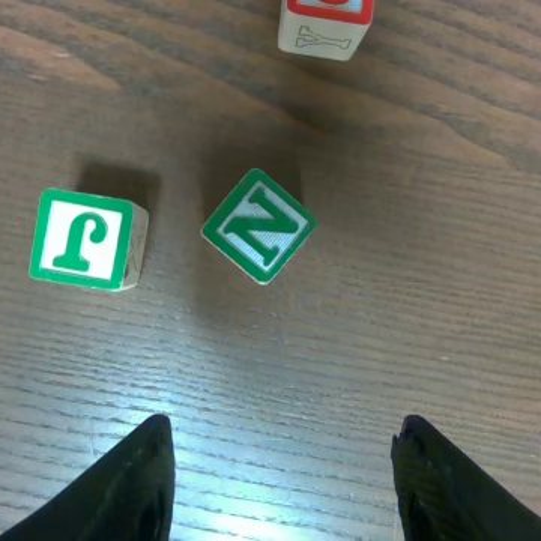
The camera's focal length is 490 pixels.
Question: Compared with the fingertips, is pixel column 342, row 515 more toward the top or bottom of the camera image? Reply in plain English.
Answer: Pixel column 342, row 515 is nearer the bottom of the camera image than the fingertips.

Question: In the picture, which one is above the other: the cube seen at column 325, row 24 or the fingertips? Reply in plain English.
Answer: In the picture, the cube seen at column 325, row 24 is above the fingertips.

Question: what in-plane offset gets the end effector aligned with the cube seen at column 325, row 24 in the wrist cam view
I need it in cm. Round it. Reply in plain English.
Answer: Move the gripper 2 cm right and 7 cm up.

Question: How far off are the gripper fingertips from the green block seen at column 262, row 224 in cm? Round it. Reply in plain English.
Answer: 8 cm, roughly.

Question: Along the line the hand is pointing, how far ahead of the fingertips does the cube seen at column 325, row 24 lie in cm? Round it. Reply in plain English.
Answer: Looks like 12 cm.

